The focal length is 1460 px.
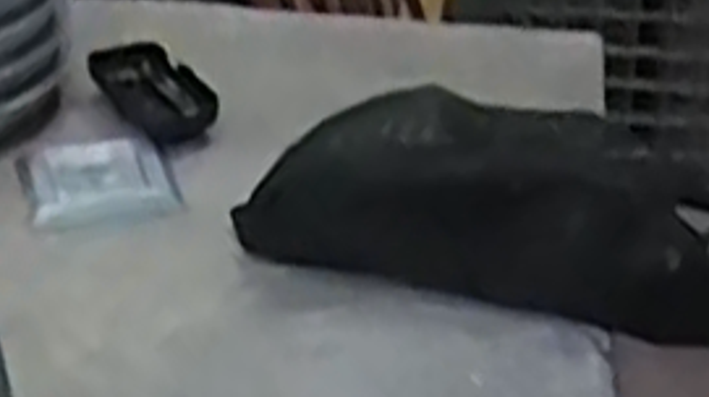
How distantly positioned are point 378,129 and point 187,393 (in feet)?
0.65

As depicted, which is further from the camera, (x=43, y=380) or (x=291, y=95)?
(x=291, y=95)

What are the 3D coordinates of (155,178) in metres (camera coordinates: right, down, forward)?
(-0.120, -0.012, 0.903)

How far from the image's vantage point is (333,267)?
0.81 meters

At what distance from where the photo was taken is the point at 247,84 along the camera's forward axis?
1.02 meters

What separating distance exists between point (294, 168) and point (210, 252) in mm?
67

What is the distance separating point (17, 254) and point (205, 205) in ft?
0.37

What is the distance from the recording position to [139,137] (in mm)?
961

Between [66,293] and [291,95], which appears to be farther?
[291,95]

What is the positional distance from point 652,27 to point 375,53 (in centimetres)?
132.8

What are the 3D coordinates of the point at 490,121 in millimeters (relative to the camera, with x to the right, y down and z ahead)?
(77, -44, 825)

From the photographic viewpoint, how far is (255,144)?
3.100 ft

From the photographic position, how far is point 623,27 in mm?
2289

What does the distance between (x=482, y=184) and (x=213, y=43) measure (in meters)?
0.37

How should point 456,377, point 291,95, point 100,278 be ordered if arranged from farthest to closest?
point 291,95 → point 100,278 → point 456,377

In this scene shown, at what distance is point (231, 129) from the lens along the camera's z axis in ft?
3.17

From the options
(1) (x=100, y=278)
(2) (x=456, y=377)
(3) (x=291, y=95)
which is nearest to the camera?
(2) (x=456, y=377)

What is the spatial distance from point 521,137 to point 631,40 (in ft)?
5.11

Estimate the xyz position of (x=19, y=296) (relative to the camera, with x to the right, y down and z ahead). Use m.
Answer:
(-0.177, 0.053, 0.797)

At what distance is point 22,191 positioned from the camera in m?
0.89

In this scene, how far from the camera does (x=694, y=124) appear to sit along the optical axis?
7.704ft

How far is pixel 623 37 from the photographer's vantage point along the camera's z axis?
2.31 metres

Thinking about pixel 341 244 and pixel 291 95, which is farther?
pixel 291 95
